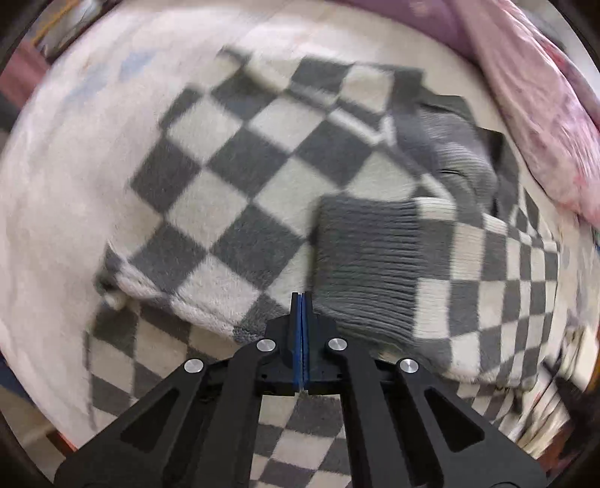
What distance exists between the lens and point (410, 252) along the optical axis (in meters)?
0.154

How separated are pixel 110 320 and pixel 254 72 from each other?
249mm

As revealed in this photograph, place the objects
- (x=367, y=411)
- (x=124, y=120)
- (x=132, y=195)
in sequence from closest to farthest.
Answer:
(x=367, y=411) → (x=132, y=195) → (x=124, y=120)

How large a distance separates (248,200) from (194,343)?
113 mm

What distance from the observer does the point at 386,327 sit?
5.65 inches

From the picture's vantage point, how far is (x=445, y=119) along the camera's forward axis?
0.188 meters

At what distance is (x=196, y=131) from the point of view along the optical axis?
152 millimetres

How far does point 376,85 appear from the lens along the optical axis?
0.179 metres

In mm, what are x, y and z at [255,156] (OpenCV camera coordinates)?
(-33, -63, 160)

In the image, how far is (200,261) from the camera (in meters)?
0.148

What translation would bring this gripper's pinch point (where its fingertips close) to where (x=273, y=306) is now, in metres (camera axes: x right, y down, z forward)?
(-0.017, 0.007, 0.016)

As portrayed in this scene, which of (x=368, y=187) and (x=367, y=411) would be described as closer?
(x=367, y=411)

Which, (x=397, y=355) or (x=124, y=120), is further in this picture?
(x=124, y=120)

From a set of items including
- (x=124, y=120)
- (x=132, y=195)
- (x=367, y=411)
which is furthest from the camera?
(x=124, y=120)

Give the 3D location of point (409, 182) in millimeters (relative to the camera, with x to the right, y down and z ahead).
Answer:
(89, -49, 169)

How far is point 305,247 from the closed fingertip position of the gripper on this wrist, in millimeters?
41

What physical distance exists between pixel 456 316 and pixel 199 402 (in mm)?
182

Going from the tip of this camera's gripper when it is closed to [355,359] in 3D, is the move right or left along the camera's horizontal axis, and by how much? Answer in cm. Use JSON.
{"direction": "right", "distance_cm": 1.8}

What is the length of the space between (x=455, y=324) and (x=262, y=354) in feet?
0.517

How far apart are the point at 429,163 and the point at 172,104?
0.233 m

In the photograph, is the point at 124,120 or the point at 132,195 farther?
the point at 124,120

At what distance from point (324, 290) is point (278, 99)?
0.517 feet

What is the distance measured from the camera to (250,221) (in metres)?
0.155

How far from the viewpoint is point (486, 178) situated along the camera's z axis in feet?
0.592

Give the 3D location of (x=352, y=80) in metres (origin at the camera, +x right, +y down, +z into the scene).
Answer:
(0.051, -0.155, 0.178)

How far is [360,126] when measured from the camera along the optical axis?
6.79 inches

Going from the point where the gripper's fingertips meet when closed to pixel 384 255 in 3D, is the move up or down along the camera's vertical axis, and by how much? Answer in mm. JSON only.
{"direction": "up", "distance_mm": 25}
